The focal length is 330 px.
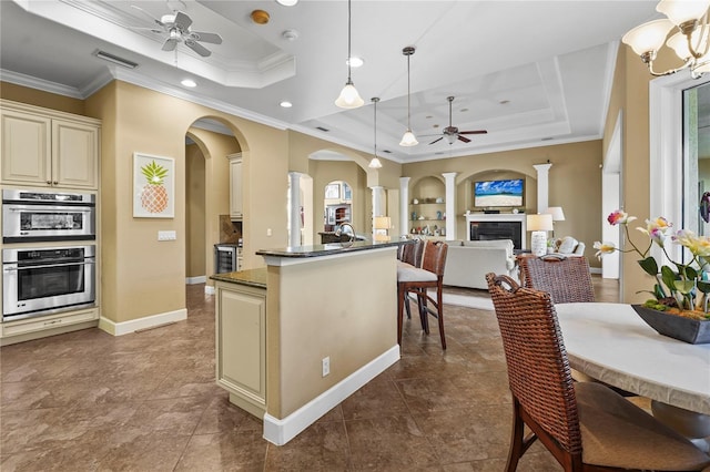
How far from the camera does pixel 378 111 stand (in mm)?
6168

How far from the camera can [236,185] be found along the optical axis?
562cm

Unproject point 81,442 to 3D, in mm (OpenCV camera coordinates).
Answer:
(-1500, 1135, 1815)

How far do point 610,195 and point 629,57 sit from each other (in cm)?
497

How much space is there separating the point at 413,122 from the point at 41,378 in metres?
6.70

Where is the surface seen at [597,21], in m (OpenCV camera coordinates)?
(2.03, -1.80, 2.78)

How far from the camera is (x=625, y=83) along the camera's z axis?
302 centimetres

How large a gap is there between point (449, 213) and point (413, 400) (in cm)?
731

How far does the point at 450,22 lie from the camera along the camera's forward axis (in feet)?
9.22

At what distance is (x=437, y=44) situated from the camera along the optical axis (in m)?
3.16

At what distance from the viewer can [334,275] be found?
216cm

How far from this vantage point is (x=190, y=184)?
6.29m

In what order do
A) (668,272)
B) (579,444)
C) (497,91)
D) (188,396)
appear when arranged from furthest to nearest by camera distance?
(497,91) > (188,396) > (668,272) > (579,444)

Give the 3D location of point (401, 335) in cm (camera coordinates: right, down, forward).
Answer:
(43, 93, 310)

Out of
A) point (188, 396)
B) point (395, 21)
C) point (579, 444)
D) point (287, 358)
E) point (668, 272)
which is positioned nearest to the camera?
point (579, 444)

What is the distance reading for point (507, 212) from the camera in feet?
27.9

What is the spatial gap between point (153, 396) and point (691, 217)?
13.6 ft

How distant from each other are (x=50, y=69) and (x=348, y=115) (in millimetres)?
4123

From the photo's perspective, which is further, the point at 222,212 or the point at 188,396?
the point at 222,212

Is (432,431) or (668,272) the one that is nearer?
(668,272)

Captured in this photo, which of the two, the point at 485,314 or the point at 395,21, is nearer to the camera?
the point at 395,21

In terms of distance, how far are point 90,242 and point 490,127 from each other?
24.1 feet

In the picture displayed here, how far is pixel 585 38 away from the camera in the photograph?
304 centimetres
